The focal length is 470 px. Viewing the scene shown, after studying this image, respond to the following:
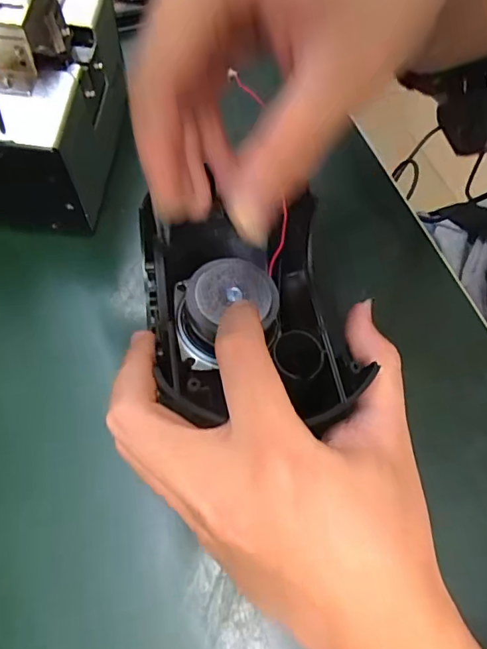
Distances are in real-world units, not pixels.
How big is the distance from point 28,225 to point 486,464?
28.5 centimetres

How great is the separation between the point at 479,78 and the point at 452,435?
0.188m

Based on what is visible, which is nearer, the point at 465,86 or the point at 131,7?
the point at 465,86

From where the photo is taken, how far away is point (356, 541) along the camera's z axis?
6.15 inches

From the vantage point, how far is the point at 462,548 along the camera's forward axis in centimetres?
22.5

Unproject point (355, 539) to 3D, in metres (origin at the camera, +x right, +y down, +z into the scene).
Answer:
(0.036, 0.069, 0.156)

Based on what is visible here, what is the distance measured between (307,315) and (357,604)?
0.446 feet

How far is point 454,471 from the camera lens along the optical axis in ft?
0.797

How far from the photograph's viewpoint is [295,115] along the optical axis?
158mm

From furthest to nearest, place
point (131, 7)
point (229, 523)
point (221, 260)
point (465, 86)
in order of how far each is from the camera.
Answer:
point (131, 7)
point (465, 86)
point (221, 260)
point (229, 523)

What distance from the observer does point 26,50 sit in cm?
22.1

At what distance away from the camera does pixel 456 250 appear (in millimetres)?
441

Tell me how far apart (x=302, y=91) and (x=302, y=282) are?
4.57 inches

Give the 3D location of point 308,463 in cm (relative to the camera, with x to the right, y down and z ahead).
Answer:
(2.0, 4.4, 15.3)

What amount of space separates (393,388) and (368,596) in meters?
0.078

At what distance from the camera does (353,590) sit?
0.157 meters

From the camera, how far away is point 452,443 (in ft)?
0.819

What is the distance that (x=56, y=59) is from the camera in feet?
0.783

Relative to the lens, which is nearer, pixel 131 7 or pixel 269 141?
pixel 269 141

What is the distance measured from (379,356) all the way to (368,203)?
0.128 m

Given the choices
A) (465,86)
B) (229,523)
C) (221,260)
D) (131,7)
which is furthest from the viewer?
(131,7)

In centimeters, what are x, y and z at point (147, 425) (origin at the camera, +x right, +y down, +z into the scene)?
(-3.3, 3.4, 16.0)

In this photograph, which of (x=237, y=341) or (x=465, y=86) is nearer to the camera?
(x=237, y=341)
